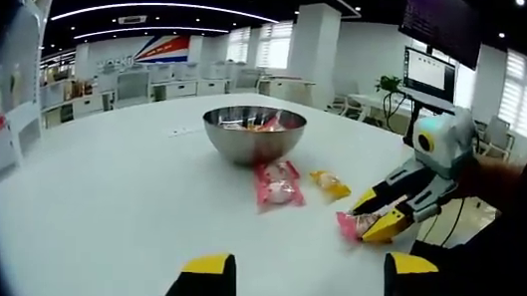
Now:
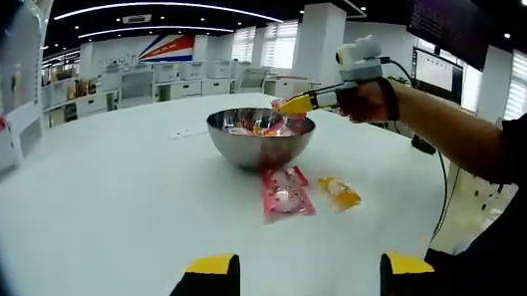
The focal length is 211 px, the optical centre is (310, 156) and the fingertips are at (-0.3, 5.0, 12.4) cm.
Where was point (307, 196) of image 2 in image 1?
[299, 188]
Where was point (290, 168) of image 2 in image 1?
[282, 163]
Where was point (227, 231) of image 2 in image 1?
[222, 225]
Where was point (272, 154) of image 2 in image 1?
[265, 149]
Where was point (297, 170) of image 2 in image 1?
[289, 165]
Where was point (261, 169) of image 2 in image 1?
[255, 164]
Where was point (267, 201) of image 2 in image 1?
[260, 194]
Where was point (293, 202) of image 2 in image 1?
[285, 194]
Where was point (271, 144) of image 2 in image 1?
[264, 139]
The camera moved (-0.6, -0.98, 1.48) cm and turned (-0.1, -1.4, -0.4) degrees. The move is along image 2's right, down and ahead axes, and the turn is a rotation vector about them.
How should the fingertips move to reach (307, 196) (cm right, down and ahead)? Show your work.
Same point in image 1: (299, 188)
Lens distortion: small
Without the rotation = (299, 188) rotated by (0.1, 1.4, 0.4) degrees = (304, 188)
Parallax in y = 188 - 196 = -8 px, too small to triangulate
Depth ≈ 32.8 cm
Right of the camera = (x - centre x) × depth / focal length = (307 - 310) × 32.8 / 211 = -0.5 cm
Down from the camera = (y - centre y) × depth / focal length = (196 - 156) × 32.8 / 211 = 6.2 cm
From the fingertips = (right, down, depth) - fingertips = (-0.5, 6.2, 32.8) - (-0.3, 5.0, 12.4) = (-0.2, 1.2, 20.4) cm
Would closing now pinch that exact spot? no
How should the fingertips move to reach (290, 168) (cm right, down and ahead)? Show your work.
Same point in image 1: (282, 163)
Lens distortion: small
Without the rotation = (282, 163) rotated by (0.1, 1.4, 0.4) degrees = (287, 162)
Parallax in y = 162 - 168 = -6 px, too small to triangulate
Depth ≈ 36.7 cm
Right of the camera ≈ -3.6 cm
Down from the camera ≈ 2.2 cm
From the fingertips = (right, down, depth) - fingertips = (-3.6, 2.2, 36.7) - (-0.3, 5.0, 12.4) = (-3.3, -2.8, 24.3) cm
Would closing now pinch that exact spot? no
